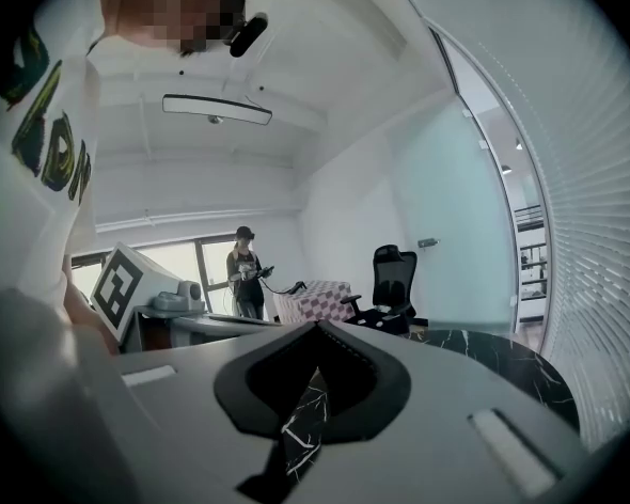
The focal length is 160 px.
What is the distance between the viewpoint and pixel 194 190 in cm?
220.4

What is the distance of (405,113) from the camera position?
1280 millimetres

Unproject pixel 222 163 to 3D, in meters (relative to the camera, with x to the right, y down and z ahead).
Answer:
(-1.677, -1.561, 2.461)

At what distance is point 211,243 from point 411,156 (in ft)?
10.783

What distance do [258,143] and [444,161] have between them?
287.3cm

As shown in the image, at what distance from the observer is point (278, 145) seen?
2.700 m

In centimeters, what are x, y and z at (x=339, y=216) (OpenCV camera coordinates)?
(35.8, -53.5, 235.5)

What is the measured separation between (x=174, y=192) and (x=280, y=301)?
236.6 cm

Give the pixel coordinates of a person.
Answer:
(243, 273)

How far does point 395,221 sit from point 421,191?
42.8 cm

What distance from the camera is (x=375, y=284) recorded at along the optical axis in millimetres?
1631

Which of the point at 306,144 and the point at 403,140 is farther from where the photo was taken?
the point at 306,144

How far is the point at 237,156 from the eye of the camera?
8.557ft

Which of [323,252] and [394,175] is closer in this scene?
[394,175]

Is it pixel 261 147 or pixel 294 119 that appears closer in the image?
pixel 294 119

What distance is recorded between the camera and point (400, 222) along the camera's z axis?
1625 mm

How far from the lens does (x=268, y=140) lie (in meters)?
2.500

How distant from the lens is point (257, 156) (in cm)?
283.3
